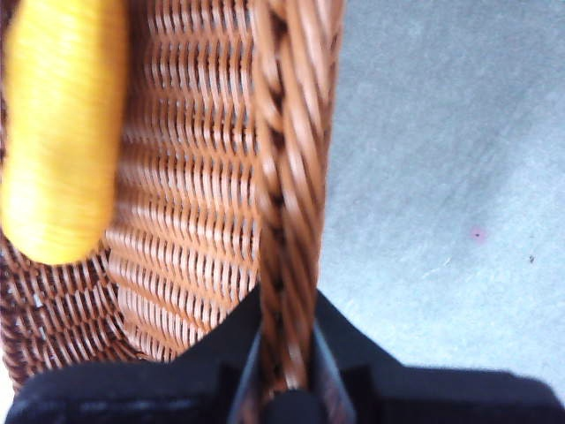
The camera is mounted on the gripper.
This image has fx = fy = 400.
Question: Which is at a greater distance from the camera, the spot at x=333, y=287 or the spot at x=318, y=183?
Answer: the spot at x=333, y=287

Question: Where along the depth axis is the spot at x=169, y=128, counting from the camera? Roughly is fine.
Answer: about 18 centimetres

Question: From the camera, how far is the spot at x=90, y=213? Roughly is fine.
Answer: about 20 centimetres

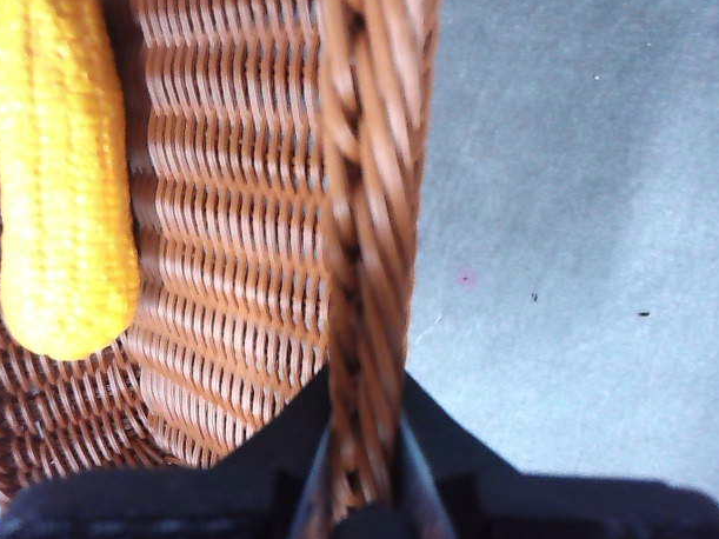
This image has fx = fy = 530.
Question: Which is at a greater distance from the camera, the spot at x=386, y=30 or the spot at x=272, y=171?
Answer: the spot at x=272, y=171

Question: Where along the depth axis is the spot at x=426, y=82, counting from the camera? Roughly is fine.
Answer: about 9 centimetres

Question: From the camera, how far is the spot at x=370, y=200? Roughly is fine.
Answer: about 9 centimetres

